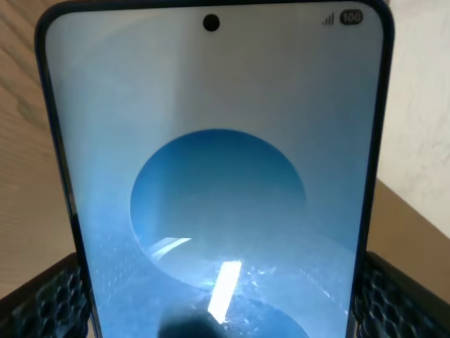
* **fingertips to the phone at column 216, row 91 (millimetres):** 53
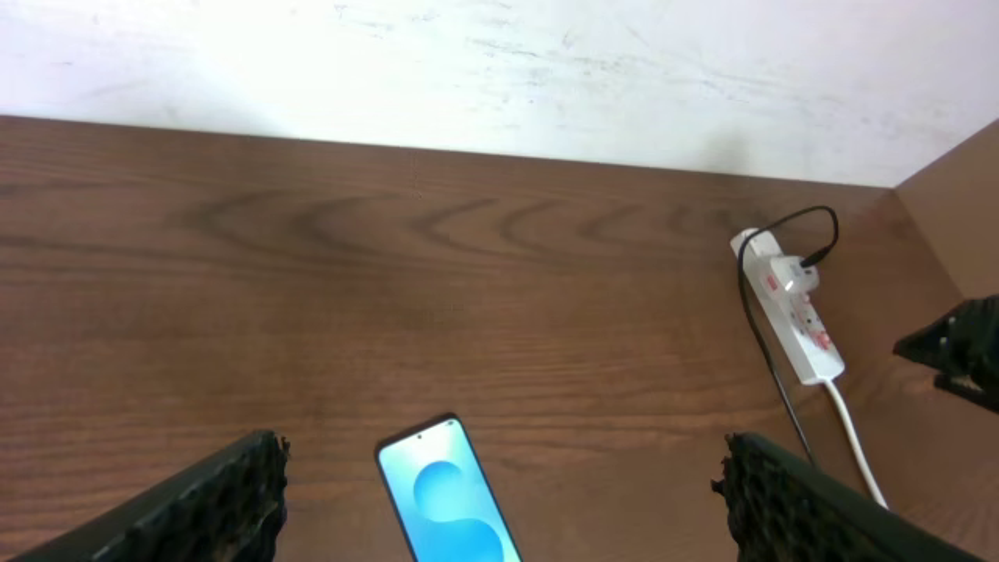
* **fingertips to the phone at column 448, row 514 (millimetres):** 333
